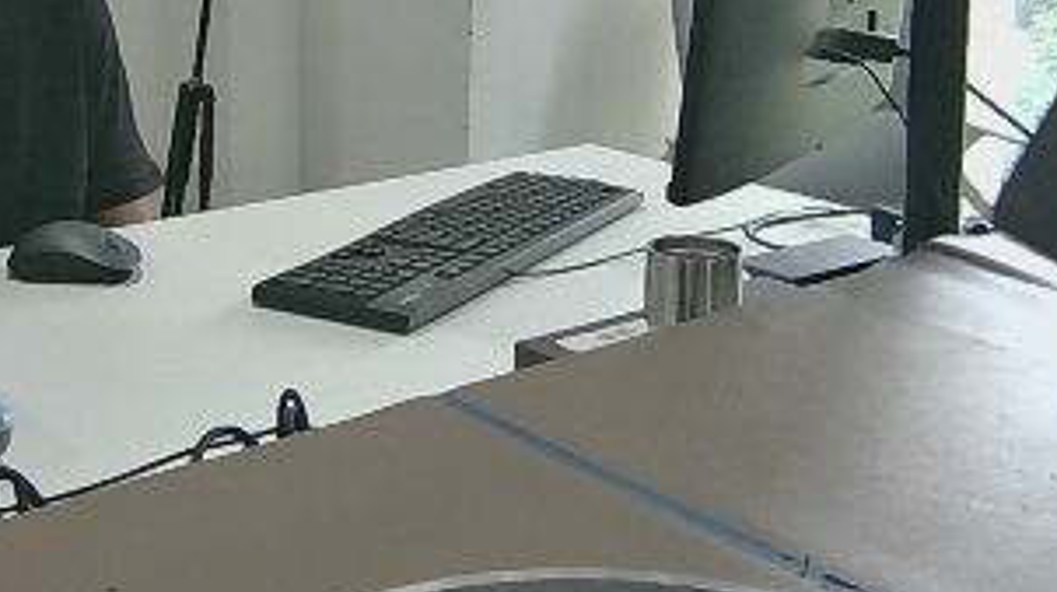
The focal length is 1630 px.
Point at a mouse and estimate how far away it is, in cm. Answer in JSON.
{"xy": [71, 250], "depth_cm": 129.6}
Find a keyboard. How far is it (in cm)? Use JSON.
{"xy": [453, 250], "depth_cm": 134.0}
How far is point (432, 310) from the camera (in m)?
1.212
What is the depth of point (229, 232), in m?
1.445
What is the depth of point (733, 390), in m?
0.797
